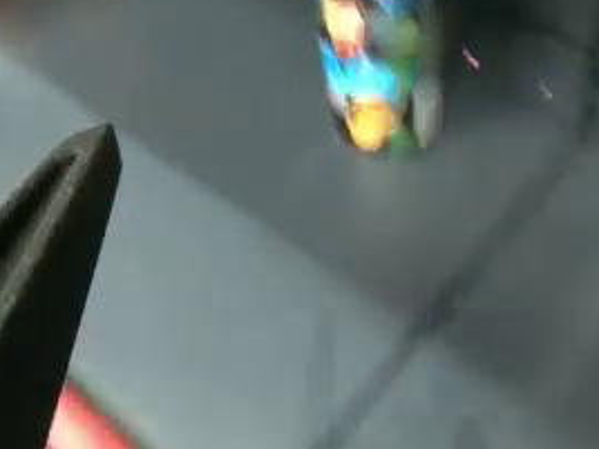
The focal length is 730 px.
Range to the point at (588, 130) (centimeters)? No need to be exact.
43

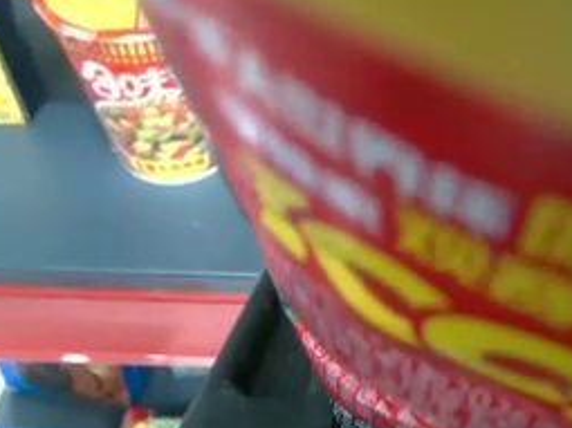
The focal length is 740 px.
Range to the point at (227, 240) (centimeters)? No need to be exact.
39

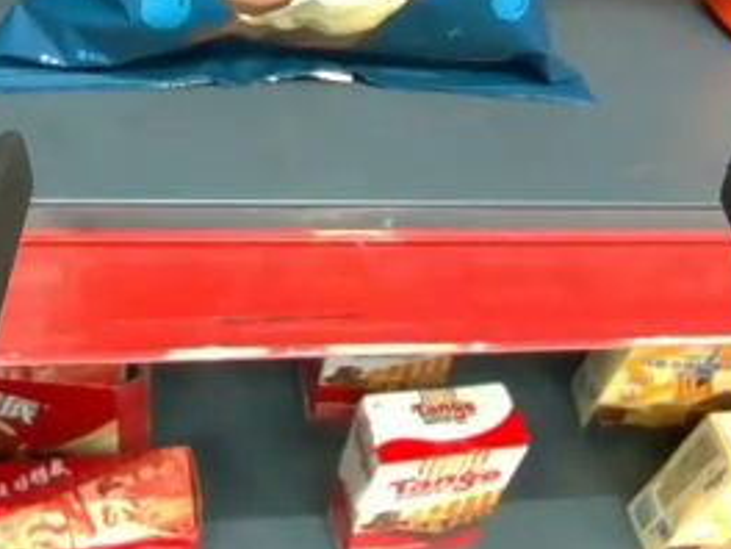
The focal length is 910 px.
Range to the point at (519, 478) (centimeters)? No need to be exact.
73

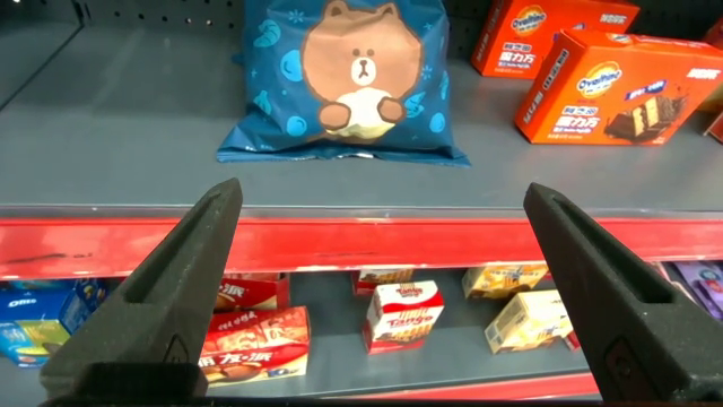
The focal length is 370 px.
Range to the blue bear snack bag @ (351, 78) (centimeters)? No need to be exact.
28

